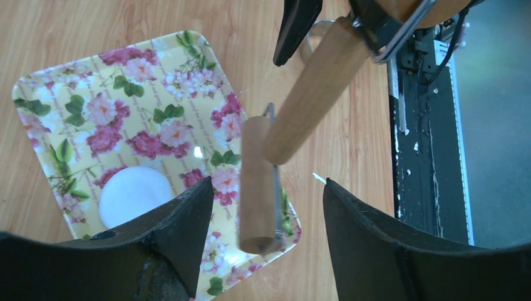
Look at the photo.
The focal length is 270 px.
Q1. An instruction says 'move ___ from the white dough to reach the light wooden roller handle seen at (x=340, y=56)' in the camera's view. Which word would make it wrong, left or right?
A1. left

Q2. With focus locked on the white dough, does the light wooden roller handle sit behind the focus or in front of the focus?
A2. in front of the focus

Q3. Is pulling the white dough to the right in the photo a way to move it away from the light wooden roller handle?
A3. no

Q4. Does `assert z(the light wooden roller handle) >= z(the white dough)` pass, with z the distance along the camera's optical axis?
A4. no

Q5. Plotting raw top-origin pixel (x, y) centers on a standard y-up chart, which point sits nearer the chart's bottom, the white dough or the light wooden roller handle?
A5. the light wooden roller handle

